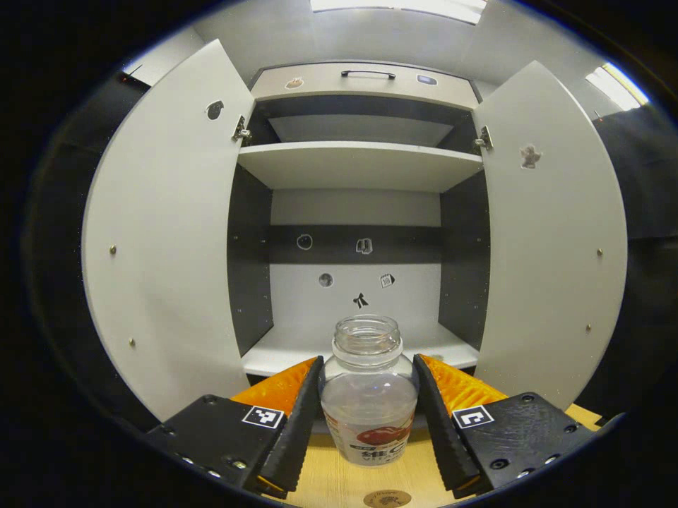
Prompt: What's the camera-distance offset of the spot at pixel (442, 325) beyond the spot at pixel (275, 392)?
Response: 0.434 metres.

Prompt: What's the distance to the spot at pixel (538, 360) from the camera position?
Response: 0.173 metres.

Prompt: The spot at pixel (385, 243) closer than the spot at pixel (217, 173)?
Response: No.

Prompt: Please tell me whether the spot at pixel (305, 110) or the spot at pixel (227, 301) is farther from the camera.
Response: The spot at pixel (305, 110).

